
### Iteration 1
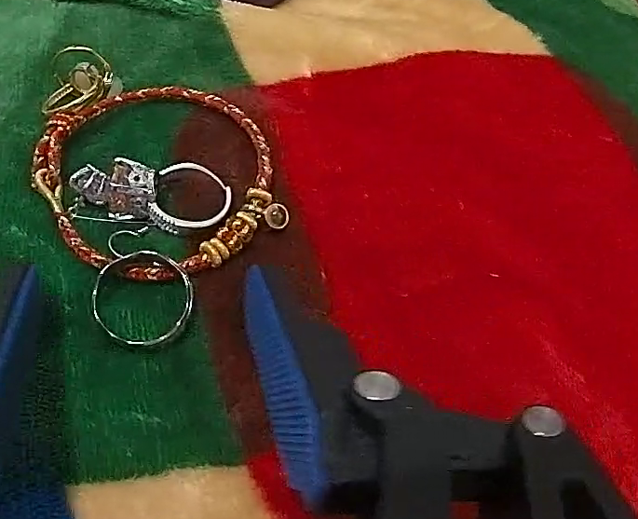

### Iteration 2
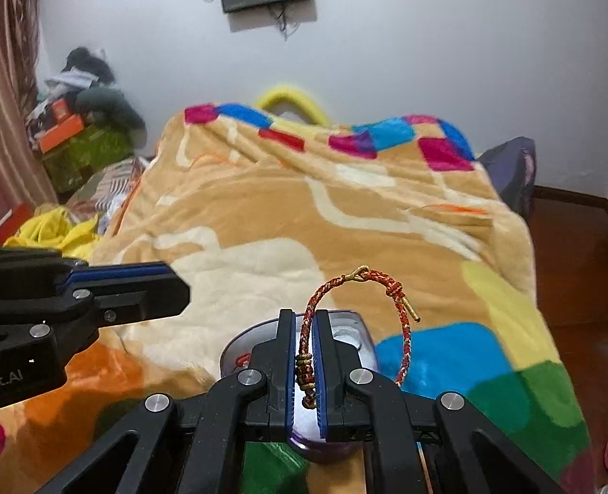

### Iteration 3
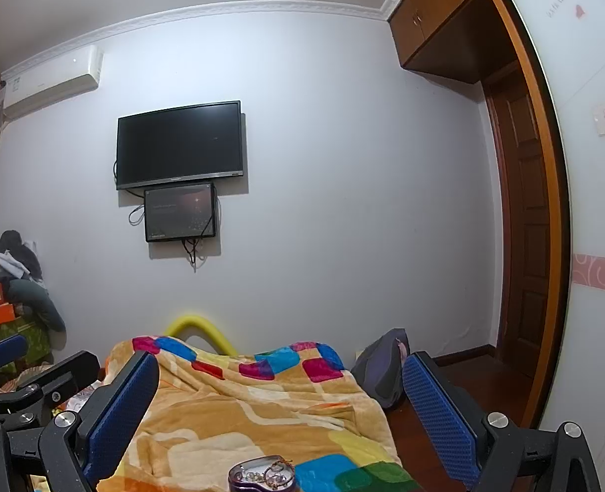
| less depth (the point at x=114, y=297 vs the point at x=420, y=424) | the point at x=420, y=424 |
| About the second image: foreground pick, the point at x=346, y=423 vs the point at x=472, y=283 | the point at x=346, y=423 |
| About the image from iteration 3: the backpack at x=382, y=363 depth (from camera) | 59.7 in |
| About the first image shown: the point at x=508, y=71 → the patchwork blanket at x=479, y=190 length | 1.9 in |
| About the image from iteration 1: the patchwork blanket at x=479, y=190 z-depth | 5.8 in |
